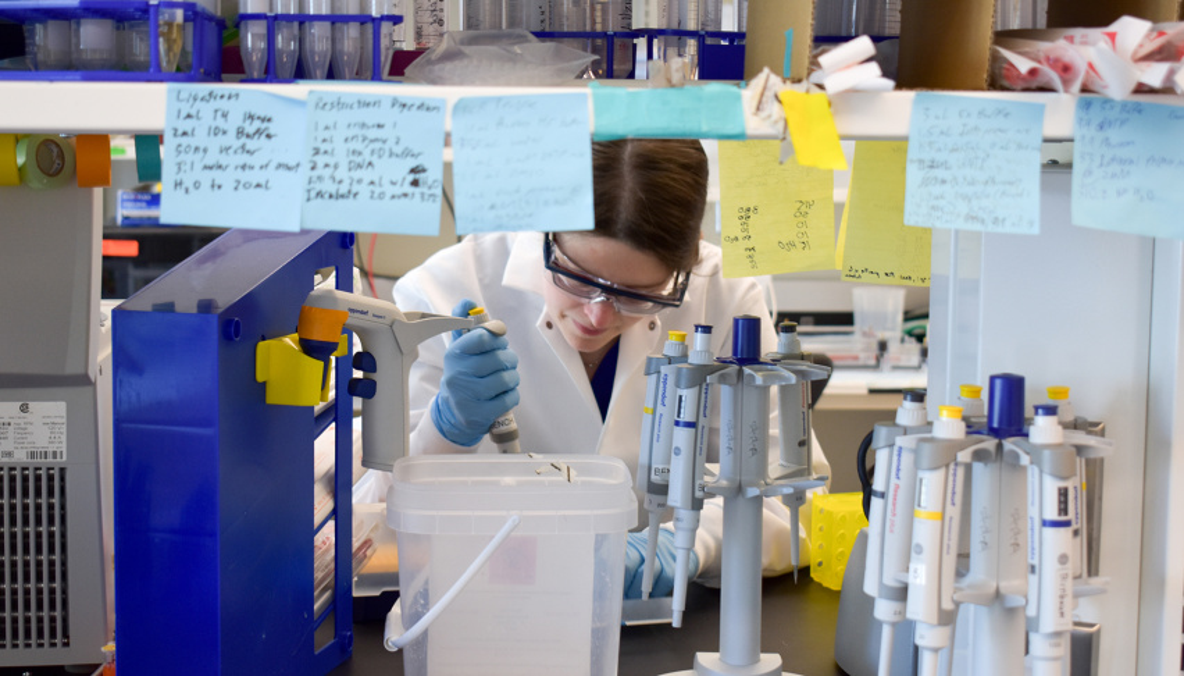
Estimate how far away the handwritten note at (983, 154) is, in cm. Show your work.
Edge pixels: (975, 96), (975, 231)
True span ≈ 11.1 cm
Span in the image = 231 - 96 = 135 px
Focal length ≈ 990 px
Distance = focal length · true span / span in the image = 990 · 11.1 / 135 = 81.4 cm
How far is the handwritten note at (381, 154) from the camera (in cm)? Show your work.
Edge pixels: (373, 93), (373, 232)
True span ≈ 11.0 cm
Span in the image = 232 - 93 = 139 px
Distance = focal length · true span / span in the image = 990 · 11.0 / 139 = 78.3 cm
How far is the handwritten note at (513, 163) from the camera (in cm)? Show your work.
Edge pixels: (452, 163), (591, 163)
True span ≈ 11.1 cm
Span in the image = 591 - 452 = 139 px
Distance = focal length · true span / span in the image = 990 · 11.1 / 139 = 79.1 cm
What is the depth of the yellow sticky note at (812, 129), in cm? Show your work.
Edge pixels: (801, 91), (822, 169)
True span ≈ 6.6 cm
Span in the image = √((822 - 801)² + (169 - 91)²) = 81 px
Distance = focal length · true span / span in the image = 990 · 6.6 / 81 = 80.7 cm
